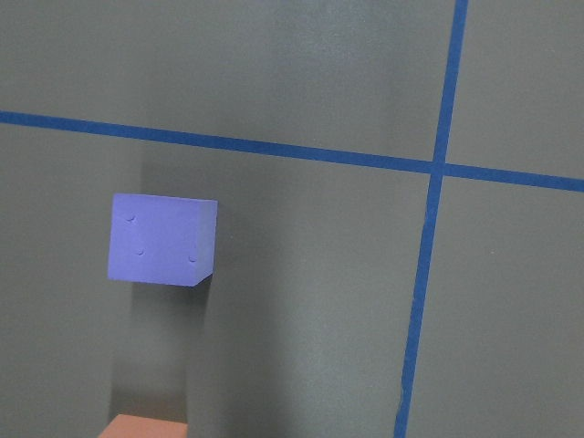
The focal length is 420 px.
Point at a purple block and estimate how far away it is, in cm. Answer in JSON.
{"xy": [162, 234], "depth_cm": 29.3}
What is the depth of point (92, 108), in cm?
35.3
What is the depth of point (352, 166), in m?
0.347
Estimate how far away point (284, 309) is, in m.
0.354
